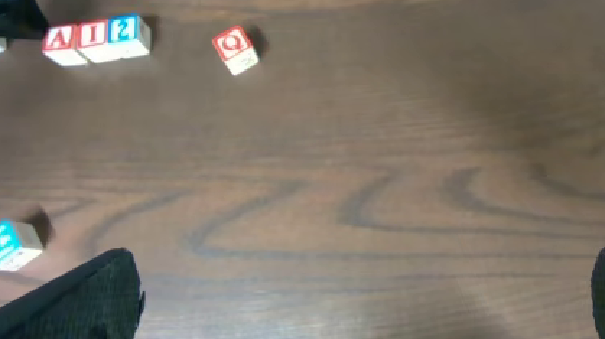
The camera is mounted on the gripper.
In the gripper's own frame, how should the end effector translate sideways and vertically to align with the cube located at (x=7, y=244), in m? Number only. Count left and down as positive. (0.294, 0.190)
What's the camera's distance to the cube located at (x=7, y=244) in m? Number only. 0.387
